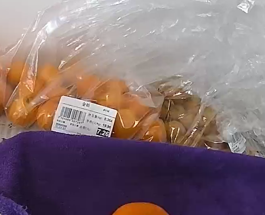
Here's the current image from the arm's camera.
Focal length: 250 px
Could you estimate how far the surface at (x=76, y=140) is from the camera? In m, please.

0.193 m

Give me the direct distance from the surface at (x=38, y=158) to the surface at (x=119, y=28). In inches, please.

5.9 in

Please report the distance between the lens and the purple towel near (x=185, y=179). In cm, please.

22.8 cm

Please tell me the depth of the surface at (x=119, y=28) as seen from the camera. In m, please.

0.248 m

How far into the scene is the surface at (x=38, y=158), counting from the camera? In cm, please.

17.8 cm

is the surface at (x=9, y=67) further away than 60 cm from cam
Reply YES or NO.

NO

